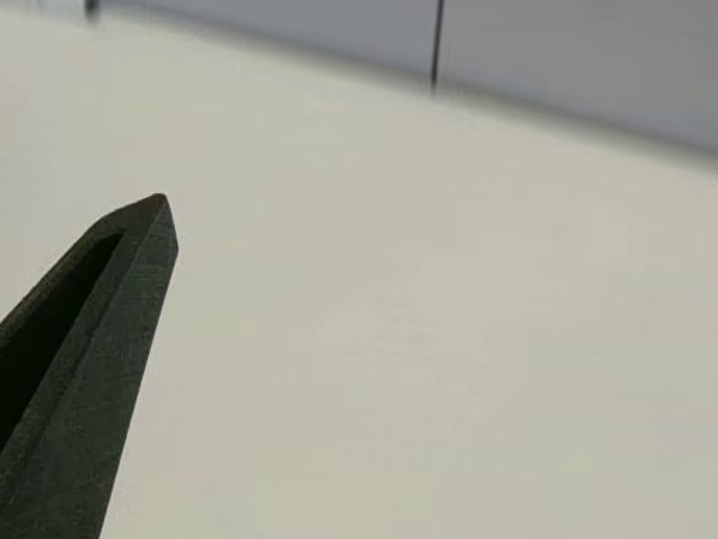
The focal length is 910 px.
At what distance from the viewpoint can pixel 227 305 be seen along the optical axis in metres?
0.518

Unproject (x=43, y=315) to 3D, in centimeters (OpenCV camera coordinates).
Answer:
(-3.5, 0.5, 10.4)

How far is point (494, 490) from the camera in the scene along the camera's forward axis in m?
0.445

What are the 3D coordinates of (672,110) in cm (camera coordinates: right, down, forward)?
(19.7, -9.9, 55.4)

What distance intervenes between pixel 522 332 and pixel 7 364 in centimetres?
43.3

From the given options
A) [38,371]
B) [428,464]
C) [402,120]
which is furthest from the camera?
[402,120]

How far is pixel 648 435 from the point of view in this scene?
0.467 metres

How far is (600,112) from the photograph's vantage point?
575 mm

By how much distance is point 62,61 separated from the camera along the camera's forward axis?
649mm

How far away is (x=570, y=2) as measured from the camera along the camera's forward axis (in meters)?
0.522

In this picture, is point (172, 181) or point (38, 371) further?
point (172, 181)

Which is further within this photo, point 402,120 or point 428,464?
point 402,120

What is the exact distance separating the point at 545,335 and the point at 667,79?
0.576 feet

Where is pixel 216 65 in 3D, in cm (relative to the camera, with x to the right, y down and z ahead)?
(-9.8, -14.4, 65.1)

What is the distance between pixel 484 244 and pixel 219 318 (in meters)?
0.164

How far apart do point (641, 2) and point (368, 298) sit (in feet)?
0.753

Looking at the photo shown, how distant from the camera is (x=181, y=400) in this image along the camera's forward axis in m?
0.476

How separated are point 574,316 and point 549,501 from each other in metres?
0.120

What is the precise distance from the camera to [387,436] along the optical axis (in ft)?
1.522

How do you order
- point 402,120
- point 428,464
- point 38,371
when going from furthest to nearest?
point 402,120 → point 428,464 → point 38,371

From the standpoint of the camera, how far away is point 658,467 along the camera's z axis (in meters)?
0.454

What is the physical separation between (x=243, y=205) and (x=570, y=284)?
205 millimetres
